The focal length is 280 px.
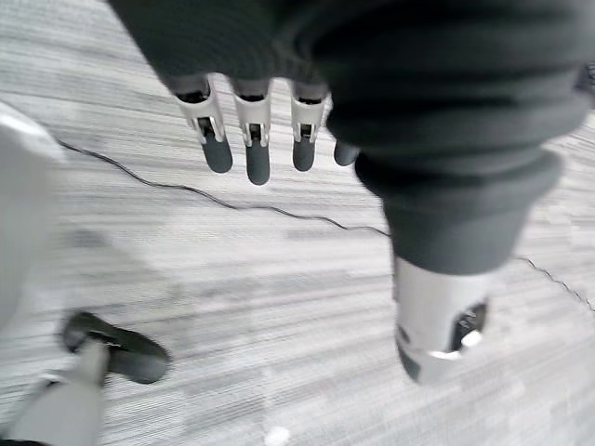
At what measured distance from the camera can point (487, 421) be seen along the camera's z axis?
100.0 cm

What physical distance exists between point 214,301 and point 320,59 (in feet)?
1.930

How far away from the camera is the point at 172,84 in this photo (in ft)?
0.302

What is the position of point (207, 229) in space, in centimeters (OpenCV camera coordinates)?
(-19.6, -0.1, 57.3)

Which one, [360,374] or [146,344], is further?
[360,374]

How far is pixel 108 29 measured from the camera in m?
0.496

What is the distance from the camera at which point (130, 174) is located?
1.690ft

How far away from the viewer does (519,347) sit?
1087 millimetres

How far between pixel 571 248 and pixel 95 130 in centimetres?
176.7

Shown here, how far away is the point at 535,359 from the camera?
114.4 cm

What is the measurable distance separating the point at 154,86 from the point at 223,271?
37.5cm

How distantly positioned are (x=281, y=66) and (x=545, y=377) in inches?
65.49

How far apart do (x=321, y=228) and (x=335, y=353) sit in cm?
32.0

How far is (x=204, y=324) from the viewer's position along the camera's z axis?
0.572 meters

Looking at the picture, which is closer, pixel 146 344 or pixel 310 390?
pixel 146 344

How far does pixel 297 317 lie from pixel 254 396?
0.623 feet

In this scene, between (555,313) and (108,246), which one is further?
(555,313)

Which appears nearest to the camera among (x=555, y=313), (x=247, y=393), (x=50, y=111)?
(x=50, y=111)

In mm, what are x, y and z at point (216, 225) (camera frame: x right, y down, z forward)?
(-182, -9, 581)

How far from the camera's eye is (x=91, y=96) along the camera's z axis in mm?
488

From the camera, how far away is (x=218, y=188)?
581mm

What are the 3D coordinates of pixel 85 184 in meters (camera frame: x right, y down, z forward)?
(-0.376, -0.077, 0.486)

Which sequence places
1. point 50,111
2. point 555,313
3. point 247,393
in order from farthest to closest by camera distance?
point 555,313 > point 247,393 > point 50,111
